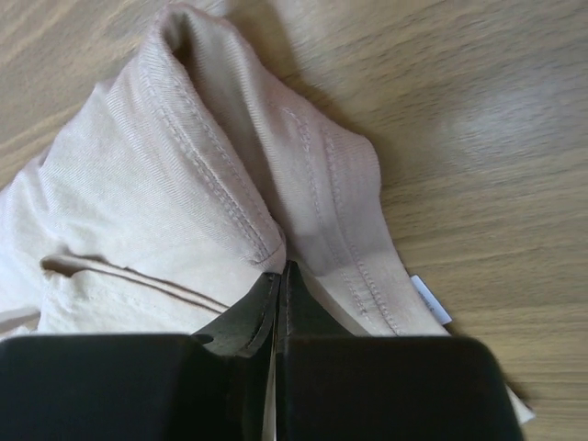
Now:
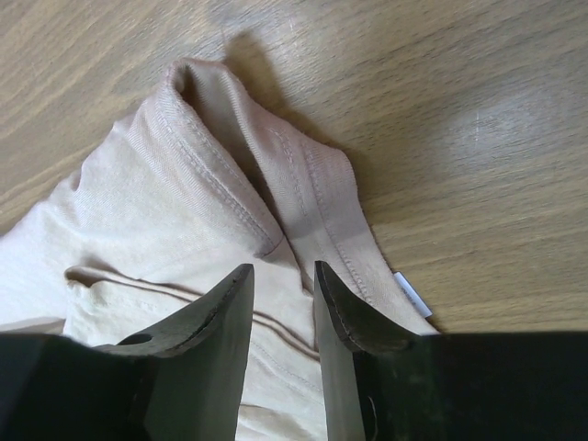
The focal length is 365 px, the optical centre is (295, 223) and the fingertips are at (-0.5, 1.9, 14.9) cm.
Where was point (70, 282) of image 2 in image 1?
[47, 272]
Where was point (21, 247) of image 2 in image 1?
out of view
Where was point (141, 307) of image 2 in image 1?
[127, 302]
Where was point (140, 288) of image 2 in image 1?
[127, 280]
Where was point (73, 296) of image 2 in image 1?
[49, 289]
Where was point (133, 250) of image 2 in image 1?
[116, 235]
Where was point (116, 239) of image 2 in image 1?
[95, 222]
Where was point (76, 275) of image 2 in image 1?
[54, 264]
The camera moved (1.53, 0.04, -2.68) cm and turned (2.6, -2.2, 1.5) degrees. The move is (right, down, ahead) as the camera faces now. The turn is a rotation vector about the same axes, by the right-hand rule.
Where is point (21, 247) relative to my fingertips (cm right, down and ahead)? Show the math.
Match in image 1: out of view, so can't triangulate
Depth by eye ≈ 21.4 cm
Right of the camera ≈ -16.3 cm
Down from the camera ≈ 1.5 cm
From the fingertips = (right, down, depth) - fingertips = (-16.3, 1.5, 21.4) - (-0.5, 1.9, 14.9) = (-15.8, -0.4, 6.5) cm
Is that point where the fingertips would close? no
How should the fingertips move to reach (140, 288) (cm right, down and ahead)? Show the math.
Match in image 1: (127, 280)
Lens distortion: small, but the parallax is too slight for a reliable depth
Depth by eye ≈ 20.1 cm
Right of the camera ≈ -8.7 cm
Down from the camera ≈ 3.7 cm
From the fingertips = (right, down, depth) - fingertips = (-8.7, 3.7, 20.1) - (-0.5, 1.9, 14.9) = (-8.2, 1.8, 5.2) cm
Is that point where the fingertips would close? no
